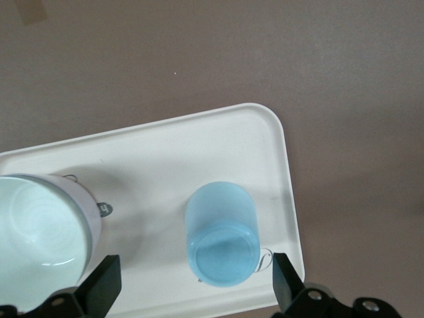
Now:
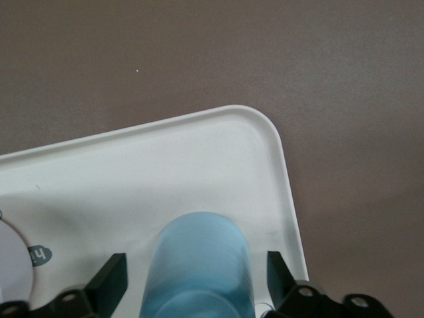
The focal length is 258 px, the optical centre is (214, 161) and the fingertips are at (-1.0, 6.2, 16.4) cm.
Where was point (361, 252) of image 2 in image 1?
[340, 214]
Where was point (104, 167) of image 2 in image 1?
[150, 147]
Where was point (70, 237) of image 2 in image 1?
[125, 197]
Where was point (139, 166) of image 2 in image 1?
[176, 147]
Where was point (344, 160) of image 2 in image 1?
[331, 145]
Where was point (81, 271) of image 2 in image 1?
[134, 221]
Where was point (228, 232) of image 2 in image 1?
[242, 196]
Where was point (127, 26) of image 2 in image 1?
[167, 35]
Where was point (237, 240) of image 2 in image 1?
[248, 202]
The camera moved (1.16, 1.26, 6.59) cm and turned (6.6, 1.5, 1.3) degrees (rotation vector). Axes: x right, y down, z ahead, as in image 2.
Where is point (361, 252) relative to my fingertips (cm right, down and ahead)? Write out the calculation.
Match in image 1: (340, 214)
Lens distortion: small
With the camera's turn undone = (340, 214) rotated by (-6.6, -1.5, -1.3) degrees = (337, 242)
Disparity in x = 337 − 361 = -24 px
Pixels from centre = 337 − 214 = 123 px
Depth = (focal length × move right − pixels from centre × move ahead) ÷ disparity = (258 × 1.16 − 123 × 6.59) ÷ (-24) = (299.28 − 810.57) ÷ (-24) = -511.29 ÷ (-24) = 21.3 cm
Right of the camera ≈ 12.3 cm
Down from the camera ≈ 7.6 cm
From the fingertips = (right, down, depth) − fingertips = (12.3, 7.6, 21.3) − (-1.0, 6.2, 16.4) = (13.3, 1.4, 4.9) cm
Between the fingers? no
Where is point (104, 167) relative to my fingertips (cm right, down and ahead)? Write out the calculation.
Match in image 1: (150, 147)
Lens distortion: small
With the camera's turn undone = (150, 147) rotated by (-6.6, -1.5, -1.3) degrees = (143, 178)
Disparity in x = 143 − 104 = 39 px
Pixels from centre = 143 − 214 = -71 px
Depth = (focal length × move right − pixels from centre × move ahead) ÷ disparity = (258 × 1.16 − (-71) × 6.59) ÷ 39 = (299.28 − (-467.89)) ÷ 39 = 767.17 ÷ 39 = 19.7 cm
Right of the camera = (x − centre x) × depth ÷ focal length = (104 − 214) × 19.7 ÷ 258 = -8.4 cm
Down from the camera = (y − centre y) × depth ÷ focal length = (167 − 161) × 19.7 ÷ 258 = 0.5 cm
From the fingertips = (right, down, depth) − fingertips = (-8.4, 0.5, 19.7) − (-1.0, 6.2, 16.4) = (-7.4, -5.7, 3.3) cm
Between the fingers? no
